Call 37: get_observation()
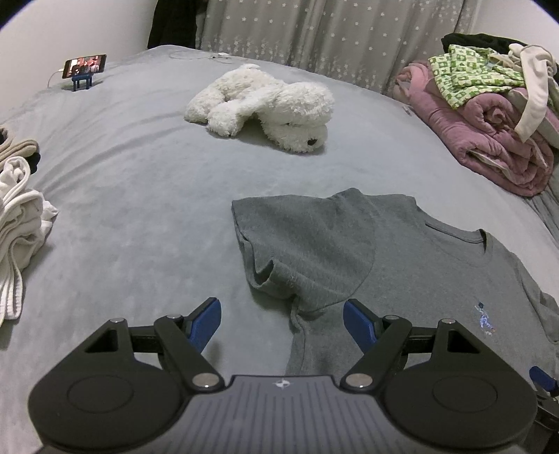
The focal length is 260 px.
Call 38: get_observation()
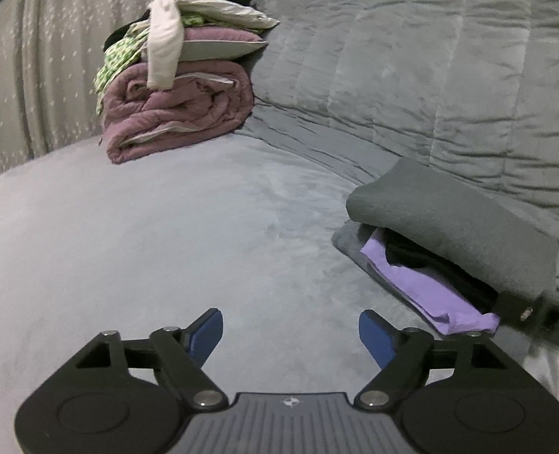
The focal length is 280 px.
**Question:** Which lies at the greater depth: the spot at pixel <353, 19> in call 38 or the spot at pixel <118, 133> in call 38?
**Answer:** The spot at pixel <118, 133> in call 38.

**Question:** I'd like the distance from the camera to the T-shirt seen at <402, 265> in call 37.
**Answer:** ~11.0 in.

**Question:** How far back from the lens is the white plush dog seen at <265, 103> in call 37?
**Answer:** ~14.5 in.

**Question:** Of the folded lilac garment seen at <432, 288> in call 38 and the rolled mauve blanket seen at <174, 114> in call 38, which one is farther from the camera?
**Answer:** The rolled mauve blanket.

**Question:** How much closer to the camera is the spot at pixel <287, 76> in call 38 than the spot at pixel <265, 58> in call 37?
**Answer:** 42.9 in.

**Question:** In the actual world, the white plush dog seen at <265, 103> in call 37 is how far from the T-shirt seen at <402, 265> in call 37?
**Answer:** ~12.1 in.

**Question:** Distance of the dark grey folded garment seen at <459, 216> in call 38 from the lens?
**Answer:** ~10.4 in.

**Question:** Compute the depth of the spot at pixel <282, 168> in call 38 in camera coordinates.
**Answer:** ~24.5 in.

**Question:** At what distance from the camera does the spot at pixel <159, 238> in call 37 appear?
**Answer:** ~9.3 in.

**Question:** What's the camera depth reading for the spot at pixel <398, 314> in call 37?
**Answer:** ~9.2 in.

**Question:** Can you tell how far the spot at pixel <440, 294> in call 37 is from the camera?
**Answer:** ~10.3 in.

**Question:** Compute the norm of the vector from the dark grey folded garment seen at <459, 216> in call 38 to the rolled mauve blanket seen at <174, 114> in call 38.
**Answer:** ~33.4 in.

